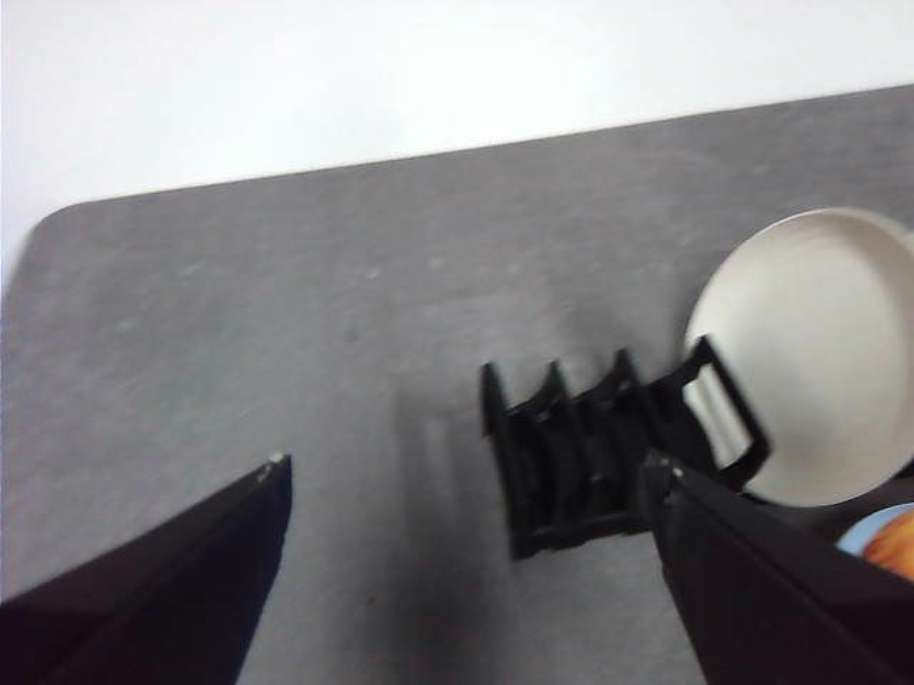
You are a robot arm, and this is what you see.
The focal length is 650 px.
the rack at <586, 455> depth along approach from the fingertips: 0.31 m.
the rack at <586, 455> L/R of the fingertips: Right.
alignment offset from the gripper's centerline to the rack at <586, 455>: Right by 0.09 m, then down by 0.18 m.
